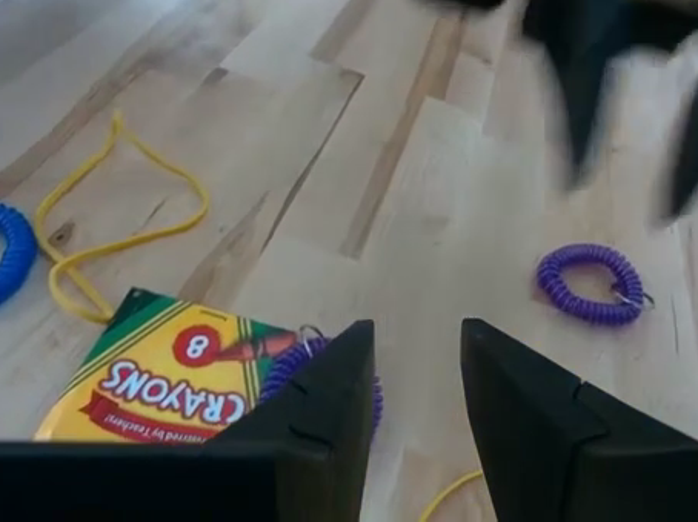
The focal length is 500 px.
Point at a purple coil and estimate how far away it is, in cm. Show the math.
Pixel: (578, 254)
Edges: (558, 250), (630, 322)
Apparent size = sqrt((630 - 558)^2 + (322 - 250)^2) = 102 px
True size ≈ 5.0 cm
Distance from the camera = focal length * true size / apparent size = 500 * 5.0 / 102 = 24.5 cm
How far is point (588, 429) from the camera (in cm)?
6.1
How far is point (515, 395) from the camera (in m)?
0.076
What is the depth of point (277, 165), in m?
0.273
